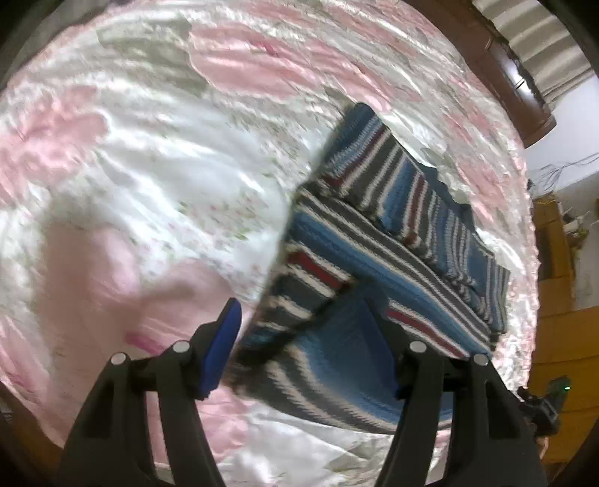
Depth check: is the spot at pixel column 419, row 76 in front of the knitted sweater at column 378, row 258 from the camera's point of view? No
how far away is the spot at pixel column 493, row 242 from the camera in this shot 17.5 inches
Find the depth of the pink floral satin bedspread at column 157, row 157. 6.1 inches
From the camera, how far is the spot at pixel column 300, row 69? 10.7 inches
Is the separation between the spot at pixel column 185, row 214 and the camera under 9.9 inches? Yes
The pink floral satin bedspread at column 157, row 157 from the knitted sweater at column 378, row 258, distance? 9.4 inches
